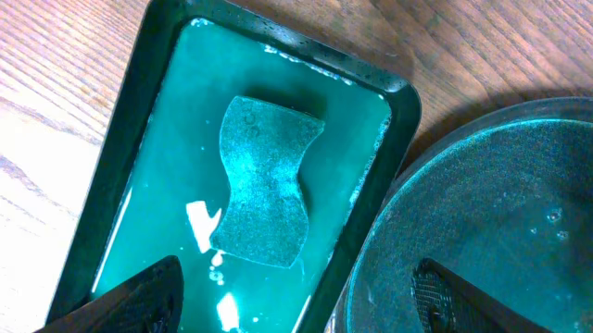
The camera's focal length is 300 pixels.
Operator: Within 26 millimetres, is the end effector aimed at the sponge?
a) No
b) Yes
Robot: a
Operator: Along the line the hand is pointing, how far ahead of the fingertips does the sponge lie?
a) 15 millimetres
b) 60 millimetres
c) 120 millimetres
d) 30 millimetres
Robot: c
